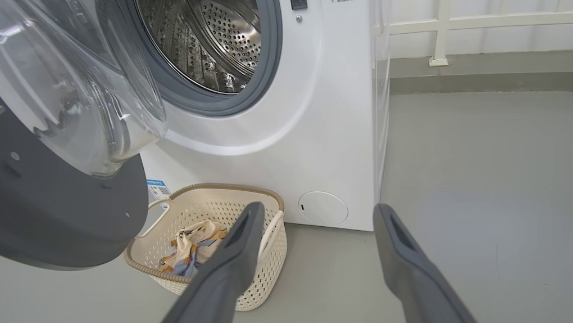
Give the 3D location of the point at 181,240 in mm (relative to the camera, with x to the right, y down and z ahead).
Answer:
(-202, 153, 559)

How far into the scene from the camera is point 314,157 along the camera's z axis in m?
0.489

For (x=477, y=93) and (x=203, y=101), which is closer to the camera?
(x=203, y=101)

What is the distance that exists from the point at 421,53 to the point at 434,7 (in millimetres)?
169

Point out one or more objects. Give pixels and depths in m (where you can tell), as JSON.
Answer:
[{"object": "clear glass bowl", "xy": [63, 70]}, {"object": "cream basket", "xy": [215, 189], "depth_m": 0.630}]

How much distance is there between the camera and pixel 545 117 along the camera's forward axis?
772mm

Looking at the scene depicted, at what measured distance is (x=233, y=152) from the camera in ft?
1.838

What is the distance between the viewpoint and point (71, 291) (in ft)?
2.093

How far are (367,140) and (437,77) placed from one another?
2.502 ft

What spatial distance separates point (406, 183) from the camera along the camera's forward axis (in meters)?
0.678

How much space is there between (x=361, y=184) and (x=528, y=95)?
2.785 feet

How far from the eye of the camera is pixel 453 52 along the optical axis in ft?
3.548

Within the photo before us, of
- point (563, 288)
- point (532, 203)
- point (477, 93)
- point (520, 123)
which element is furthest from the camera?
point (477, 93)

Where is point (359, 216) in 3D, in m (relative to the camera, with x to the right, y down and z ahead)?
(0.145, 0.109, 0.544)

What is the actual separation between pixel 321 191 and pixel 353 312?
215 millimetres

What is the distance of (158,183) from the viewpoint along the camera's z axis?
71.3 centimetres

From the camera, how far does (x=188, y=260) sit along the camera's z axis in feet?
1.752

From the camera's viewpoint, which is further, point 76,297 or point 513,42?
point 513,42
